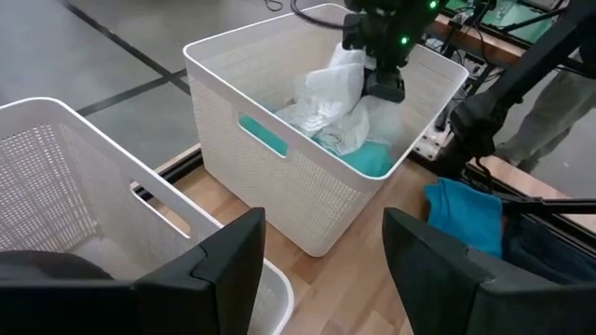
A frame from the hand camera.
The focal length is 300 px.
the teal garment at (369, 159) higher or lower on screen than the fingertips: higher
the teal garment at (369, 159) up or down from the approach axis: down
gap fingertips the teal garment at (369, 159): 387 mm
